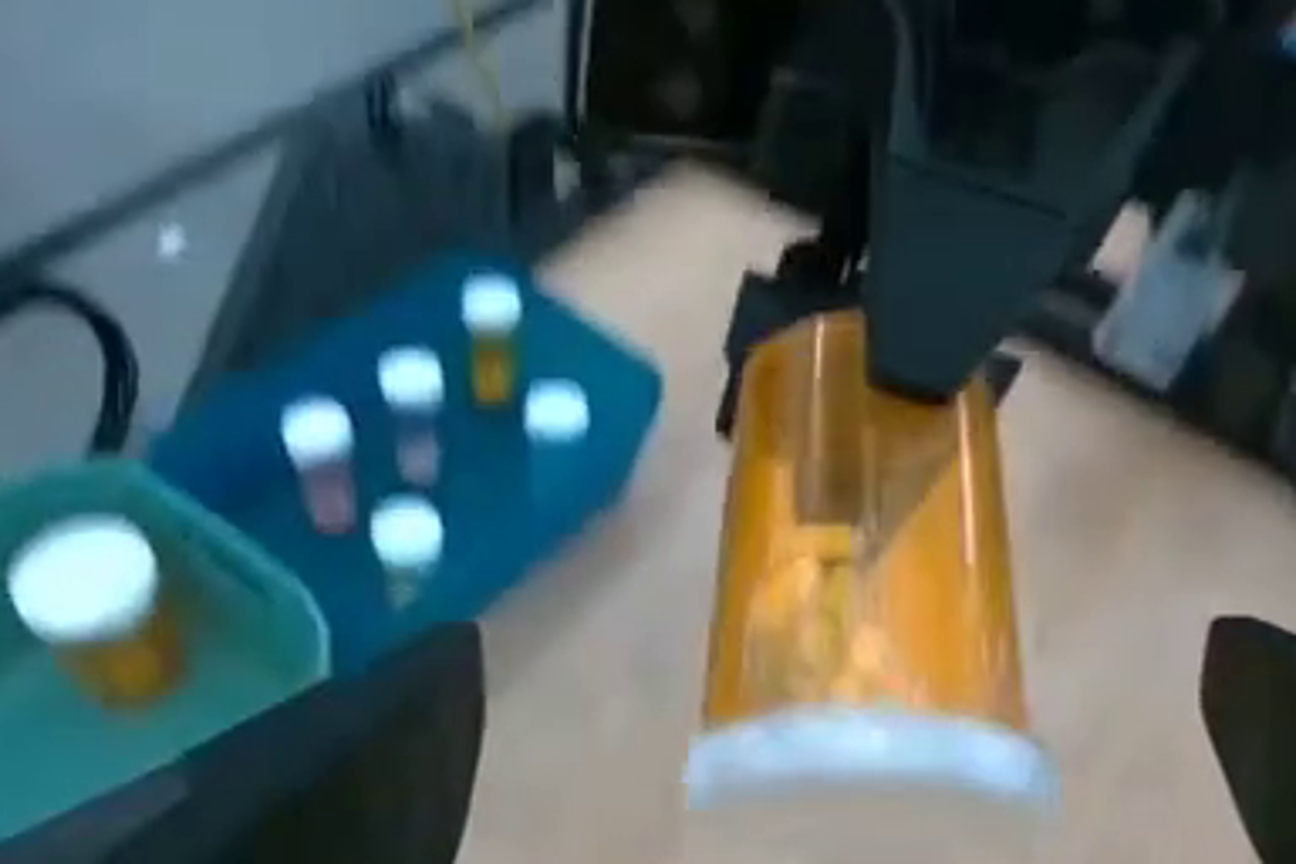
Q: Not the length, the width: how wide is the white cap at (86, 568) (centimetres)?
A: 5 centimetres
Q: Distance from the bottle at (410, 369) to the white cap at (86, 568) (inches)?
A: 6 inches
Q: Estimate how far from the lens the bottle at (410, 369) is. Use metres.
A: 0.47 metres
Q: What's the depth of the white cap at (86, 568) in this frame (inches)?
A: 15 inches
